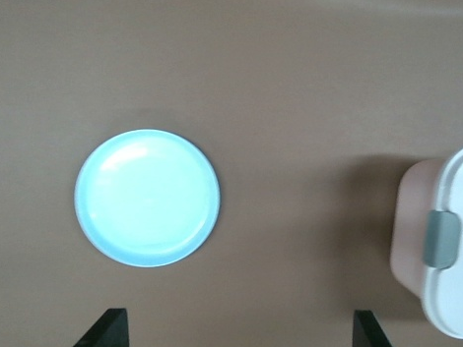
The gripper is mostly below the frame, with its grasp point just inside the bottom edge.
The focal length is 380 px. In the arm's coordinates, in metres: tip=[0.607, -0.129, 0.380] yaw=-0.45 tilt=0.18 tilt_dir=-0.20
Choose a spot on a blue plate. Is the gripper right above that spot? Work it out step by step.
Blue plate: at (146, 188)
Where the gripper would land: (211, 221)
Error right in the picture: about -0.087 m
Error up in the picture: about 0.049 m
Picture right, in the arm's axes = (cos(yaw), sin(yaw)) = (cos(-0.45), sin(-0.45)) = (0.900, -0.435)
Picture up, in the arm's axes = (-sin(yaw), cos(yaw)) = (0.435, 0.900)
Move = error right * picture right + error up * picture up = -0.087 * (0.900, -0.435) + 0.049 * (0.435, 0.900) = (-0.057, 0.082) m
New position = tip + move = (0.607, -0.129) + (-0.057, 0.082) = (0.550, -0.047) m
Distance to move = sqrt((-0.057)^2 + 0.082^2) = 0.100 m
Lined up (within 0.02 m)? 0.100 >= 0.02, so no
